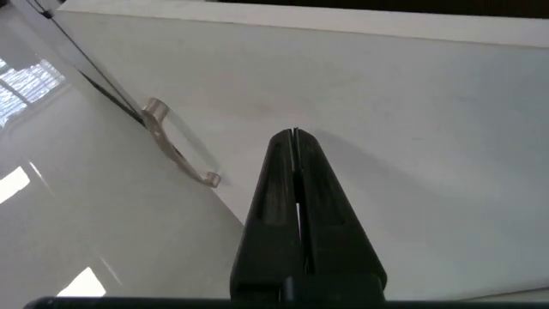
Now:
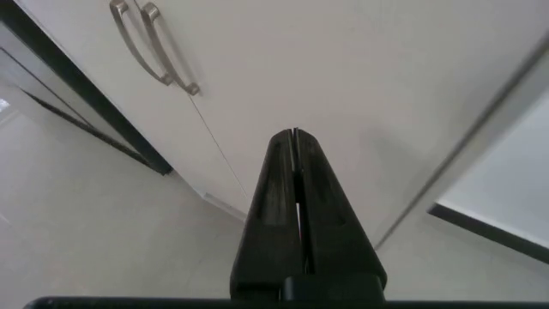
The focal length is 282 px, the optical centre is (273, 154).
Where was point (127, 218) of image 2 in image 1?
[159, 208]
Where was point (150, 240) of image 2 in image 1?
[179, 234]
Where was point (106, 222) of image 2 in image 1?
[139, 209]
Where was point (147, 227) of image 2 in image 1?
[177, 220]
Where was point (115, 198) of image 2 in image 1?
[150, 186]
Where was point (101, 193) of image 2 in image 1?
[138, 178]
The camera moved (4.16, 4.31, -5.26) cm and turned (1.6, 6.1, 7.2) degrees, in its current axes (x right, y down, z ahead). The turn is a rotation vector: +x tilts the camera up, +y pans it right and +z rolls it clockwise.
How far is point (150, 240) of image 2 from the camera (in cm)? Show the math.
In image 1: (179, 234)
Lens distortion: small
Corrected for the turn = (179, 234) rotated by (-1.6, -6.1, -7.2) degrees = (155, 260)
Shift in y = 260 − 240 = 20 px
Pixels from centre = 260 − 154 = 106 px
Depth = (focal length × move down − pixels from centre × move ahead) ÷ shift = (282 × 4.31 − 106 × (-5.26)) ÷ 20 = (1215.42 − (-557.56)) ÷ 20 = 1772.98 ÷ 20 = 88.6 cm
